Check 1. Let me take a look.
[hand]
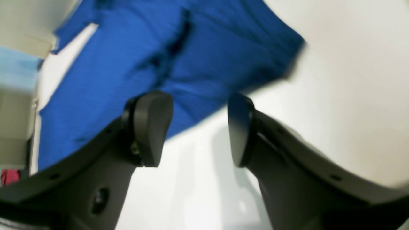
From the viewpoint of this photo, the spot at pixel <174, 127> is 7.8 inches away.
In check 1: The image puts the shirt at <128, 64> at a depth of 11.2 inches.
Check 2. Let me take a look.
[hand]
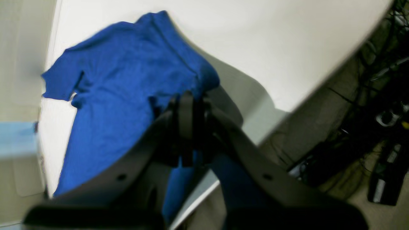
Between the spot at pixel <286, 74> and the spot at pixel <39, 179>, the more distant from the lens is the spot at pixel <39, 179>.
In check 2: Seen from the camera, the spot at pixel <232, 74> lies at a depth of 6.5 inches.
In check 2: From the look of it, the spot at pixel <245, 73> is 6.1 inches from the camera.
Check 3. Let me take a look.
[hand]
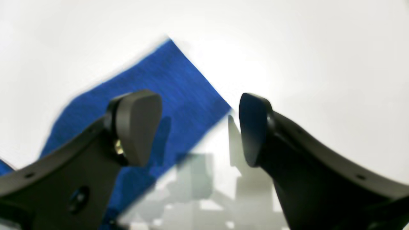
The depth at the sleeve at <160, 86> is 6.7 inches.
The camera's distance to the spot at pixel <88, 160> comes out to 2.6 inches.
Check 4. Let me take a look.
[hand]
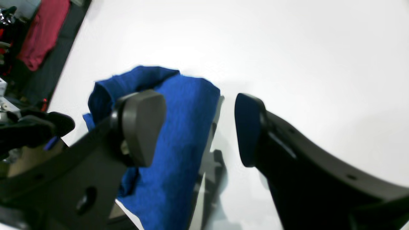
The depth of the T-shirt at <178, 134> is 7.2 inches.
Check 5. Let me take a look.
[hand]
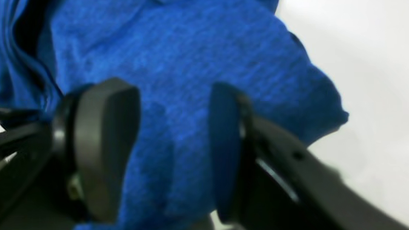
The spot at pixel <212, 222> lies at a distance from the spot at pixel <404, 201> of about 3.4 inches.
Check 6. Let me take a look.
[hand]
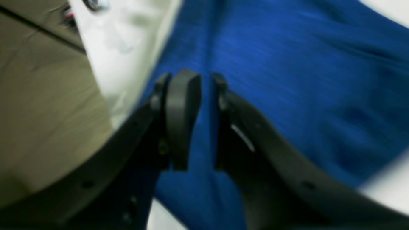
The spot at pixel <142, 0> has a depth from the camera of 9.8 inches.
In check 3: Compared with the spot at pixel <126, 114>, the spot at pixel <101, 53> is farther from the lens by 3.9 inches.
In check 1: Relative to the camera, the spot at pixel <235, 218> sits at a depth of 5.5 inches.
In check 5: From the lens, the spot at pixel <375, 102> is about 5.3 inches away.
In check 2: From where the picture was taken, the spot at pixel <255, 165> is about 2.5 inches away.
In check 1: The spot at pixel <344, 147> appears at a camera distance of 4.3 inches.
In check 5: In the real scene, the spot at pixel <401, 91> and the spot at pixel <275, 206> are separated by 3.4 inches, point to point.
